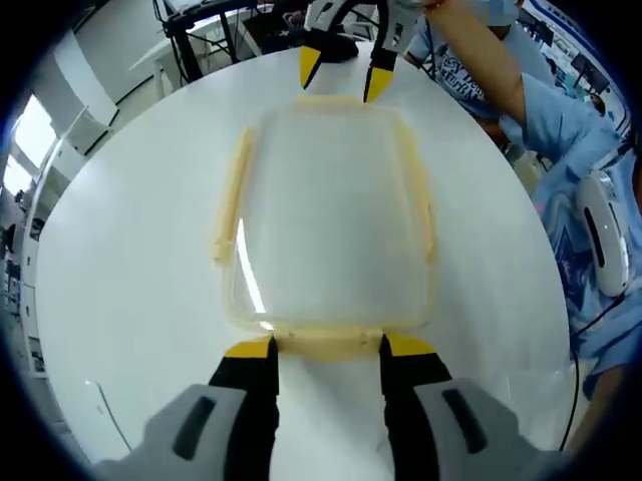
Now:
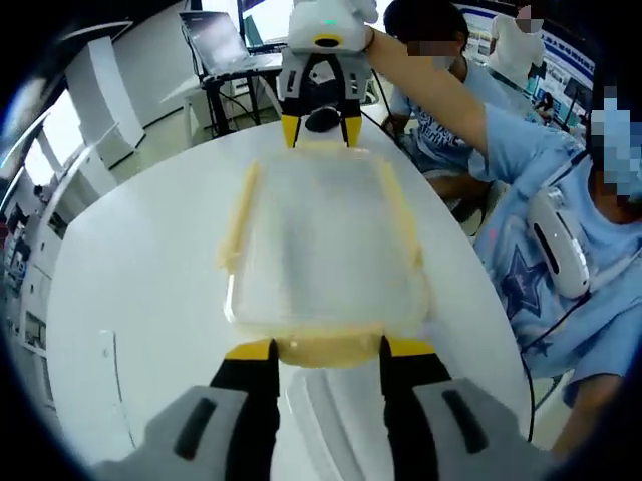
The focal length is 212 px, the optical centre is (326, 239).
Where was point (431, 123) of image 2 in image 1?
[458, 71]
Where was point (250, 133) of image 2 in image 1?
[230, 72]
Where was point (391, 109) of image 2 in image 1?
[403, 51]
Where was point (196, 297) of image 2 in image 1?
[177, 354]
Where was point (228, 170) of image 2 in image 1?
[199, 123]
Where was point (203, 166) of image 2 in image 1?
[164, 125]
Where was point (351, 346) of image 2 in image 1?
moved
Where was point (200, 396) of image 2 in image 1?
on the gripper
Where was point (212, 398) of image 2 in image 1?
on the gripper
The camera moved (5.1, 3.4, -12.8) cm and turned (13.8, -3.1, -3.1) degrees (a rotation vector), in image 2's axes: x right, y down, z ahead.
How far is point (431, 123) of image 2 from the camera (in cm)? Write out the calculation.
Same point in image 1: (458, 71)
Lens distortion: too large to triangulate
Depth by eye ≈ 54.8 cm
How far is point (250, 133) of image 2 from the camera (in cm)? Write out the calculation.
Same point in image 1: (230, 72)
Lens distortion: too large to triangulate
Depth by eye ≈ 43.2 cm
